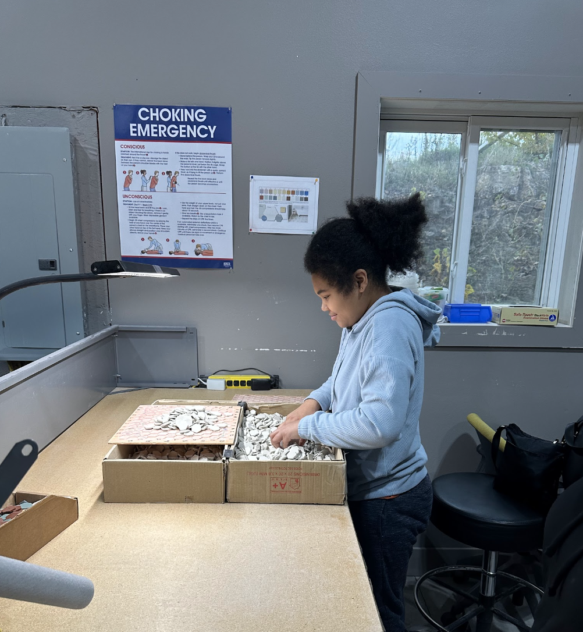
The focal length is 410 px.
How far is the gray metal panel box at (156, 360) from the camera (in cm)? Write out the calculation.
Opposite edges: (115, 355), (197, 355)
Real size ≈ 38.7 cm
Size in pixels = 197 - 115 = 82 px
Distance = focal length · real size / size in pixels = 410 · 38.7 / 82 = 193.5 cm
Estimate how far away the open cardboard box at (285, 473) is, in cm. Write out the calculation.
Opposite edges: (226, 464), (345, 465)
Real size ≈ 30.1 cm
Size in pixels = √((345 - 226)² + (465 - 464)²) = 119 px
Distance = focal length · real size / size in pixels = 410 · 30.1 / 119 = 103.7 cm
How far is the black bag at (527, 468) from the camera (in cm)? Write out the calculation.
Opposite edges: (491, 447), (560, 476)
Real size ≈ 28.0 cm
Size in pixels = √((560 - 491)² + (476 - 447)²) = 75 px
Distance = focal length · real size / size in pixels = 410 · 28.0 / 75 = 153.1 cm
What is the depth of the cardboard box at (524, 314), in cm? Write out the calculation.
Opposite edges: (492, 314), (558, 316)
Real size ≈ 31.0 cm
Size in pixels = √((558 - 492)² + (316 - 314)²) = 66 px
Distance = focal length · real size / size in pixels = 410 · 31.0 / 66 = 192.6 cm
